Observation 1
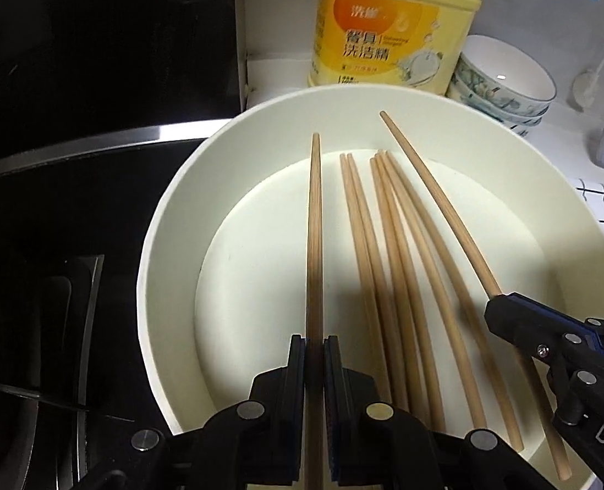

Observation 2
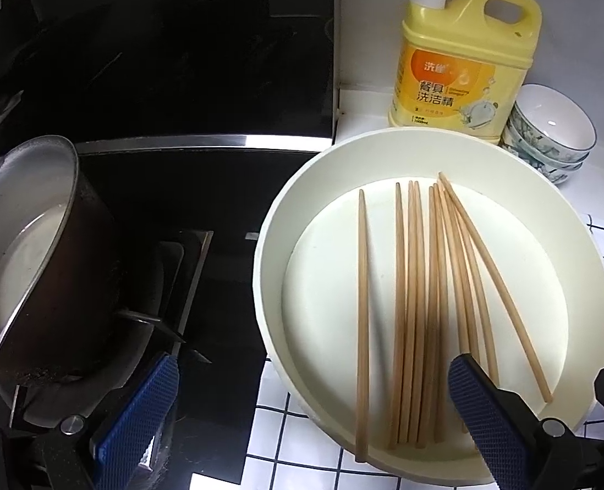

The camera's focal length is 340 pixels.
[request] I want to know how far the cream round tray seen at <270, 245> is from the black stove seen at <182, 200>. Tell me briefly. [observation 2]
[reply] About 17.4 cm, straight-line.
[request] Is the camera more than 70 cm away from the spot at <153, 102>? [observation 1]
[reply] Nope
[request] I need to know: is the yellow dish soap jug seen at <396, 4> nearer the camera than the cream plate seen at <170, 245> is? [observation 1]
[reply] Nope
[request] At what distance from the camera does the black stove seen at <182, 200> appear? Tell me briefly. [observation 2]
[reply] Around 36.2 cm.
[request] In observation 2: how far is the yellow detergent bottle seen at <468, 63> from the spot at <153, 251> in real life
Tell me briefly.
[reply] Roughly 33.7 cm in a straight line.
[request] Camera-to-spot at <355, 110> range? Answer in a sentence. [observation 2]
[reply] That's 42.2 cm.
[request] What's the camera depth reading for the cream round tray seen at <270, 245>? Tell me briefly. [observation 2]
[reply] Looks like 23.9 cm.
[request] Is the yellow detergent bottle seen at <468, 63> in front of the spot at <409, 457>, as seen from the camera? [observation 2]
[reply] Nope
